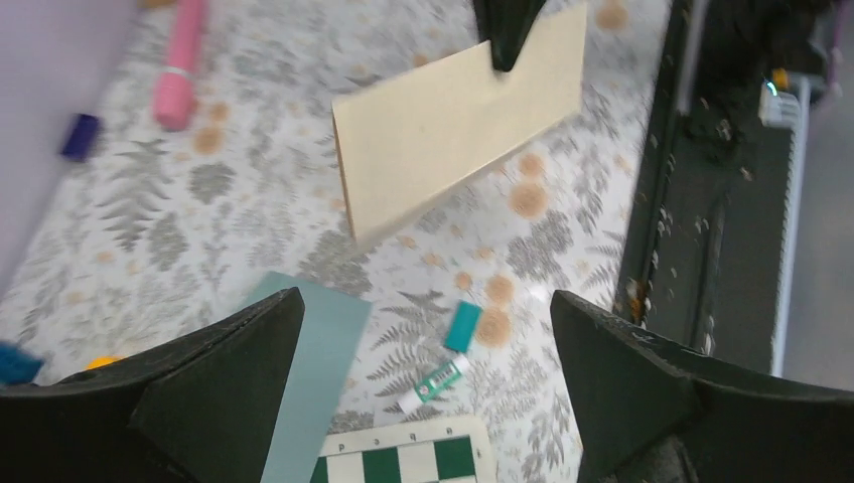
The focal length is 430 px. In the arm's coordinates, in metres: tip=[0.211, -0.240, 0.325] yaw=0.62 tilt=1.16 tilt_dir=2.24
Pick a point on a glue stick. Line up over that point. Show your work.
Glue stick: at (449, 372)
Spot straight below the gripper: (461, 347)
Error right in the picture ≈ -0.012 m
Error up in the picture ≈ -0.024 m
Picture right, in the arm's axes = (cos(yaw), sin(yaw)) = (cos(0.62), sin(0.62)) = (0.814, 0.581)
Picture up, in the arm's axes = (-sin(yaw), cos(yaw)) = (-0.581, 0.814)
Move = error right · picture right + error up · picture up = -0.012 · (0.814, 0.581) + (-0.024) · (-0.581, 0.814) = (0.004, -0.027) m
Goal = tip + move = (0.211, -0.240) + (0.004, -0.027) = (0.215, -0.267) m
Length of the move = √(0.004² + (-0.027)²) = 0.027 m
Lined up before moving (within 0.02 m)? 0.027 ≥ 0.02, so no
